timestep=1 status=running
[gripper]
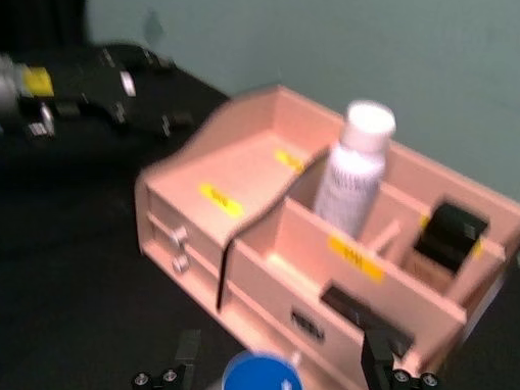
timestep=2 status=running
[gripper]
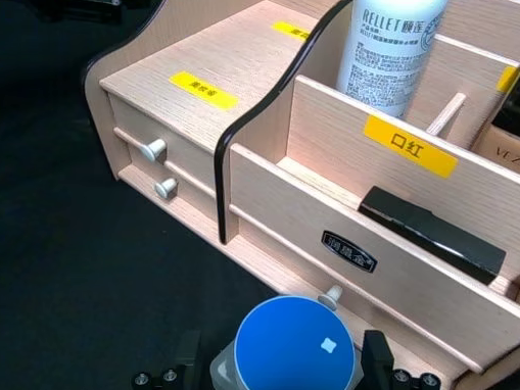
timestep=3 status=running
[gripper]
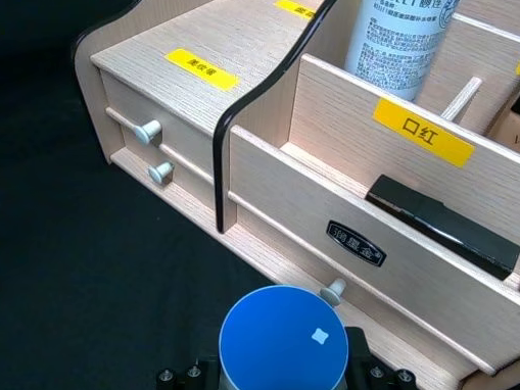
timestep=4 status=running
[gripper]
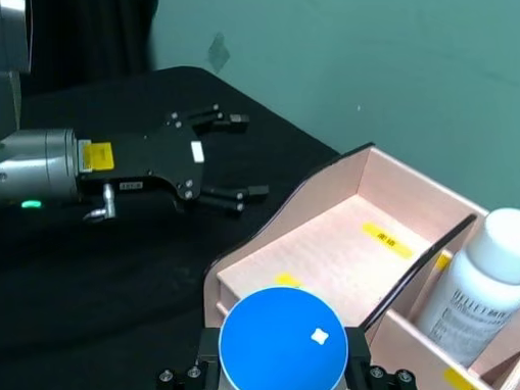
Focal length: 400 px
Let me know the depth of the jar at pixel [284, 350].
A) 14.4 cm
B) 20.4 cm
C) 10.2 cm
A
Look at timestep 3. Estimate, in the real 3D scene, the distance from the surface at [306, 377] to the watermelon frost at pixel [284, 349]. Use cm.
1.2 cm.
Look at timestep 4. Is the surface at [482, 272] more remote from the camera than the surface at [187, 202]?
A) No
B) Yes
A
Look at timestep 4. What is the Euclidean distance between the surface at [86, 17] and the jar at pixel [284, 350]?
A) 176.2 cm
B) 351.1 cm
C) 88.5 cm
C
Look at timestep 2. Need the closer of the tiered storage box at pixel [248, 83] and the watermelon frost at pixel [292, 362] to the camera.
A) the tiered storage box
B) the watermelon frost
B
